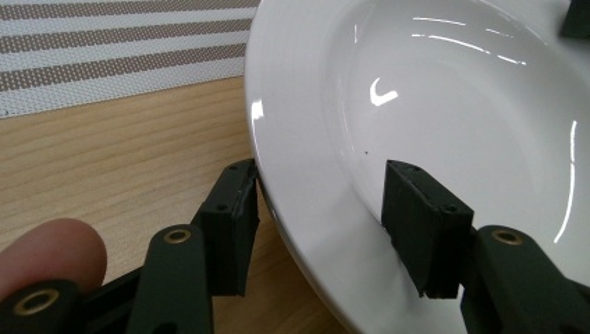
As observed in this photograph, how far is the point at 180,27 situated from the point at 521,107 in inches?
8.24

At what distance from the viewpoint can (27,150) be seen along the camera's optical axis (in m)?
0.118

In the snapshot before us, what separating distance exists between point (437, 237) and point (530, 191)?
0.443ft

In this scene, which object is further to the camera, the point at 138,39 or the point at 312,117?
the point at 138,39

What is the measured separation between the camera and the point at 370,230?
8.9 centimetres

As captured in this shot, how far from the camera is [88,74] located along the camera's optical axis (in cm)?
14.4

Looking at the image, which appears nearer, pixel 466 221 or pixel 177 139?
pixel 466 221

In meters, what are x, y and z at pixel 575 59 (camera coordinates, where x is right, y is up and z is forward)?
(0.152, 0.059, 0.163)

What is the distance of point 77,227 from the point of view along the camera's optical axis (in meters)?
0.069

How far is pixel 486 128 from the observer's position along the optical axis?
173 mm

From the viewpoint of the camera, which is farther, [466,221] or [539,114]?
[539,114]

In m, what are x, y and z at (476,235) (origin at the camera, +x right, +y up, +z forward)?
(0.041, -0.015, 0.067)

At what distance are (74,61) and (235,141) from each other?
0.282 feet

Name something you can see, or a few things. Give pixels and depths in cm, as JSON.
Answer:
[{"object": "plate", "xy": [451, 105], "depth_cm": 17.5}]

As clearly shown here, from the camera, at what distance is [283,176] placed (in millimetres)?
88

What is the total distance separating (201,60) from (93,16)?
6.1cm

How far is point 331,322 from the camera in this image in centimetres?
12.3

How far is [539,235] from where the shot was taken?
14.6cm
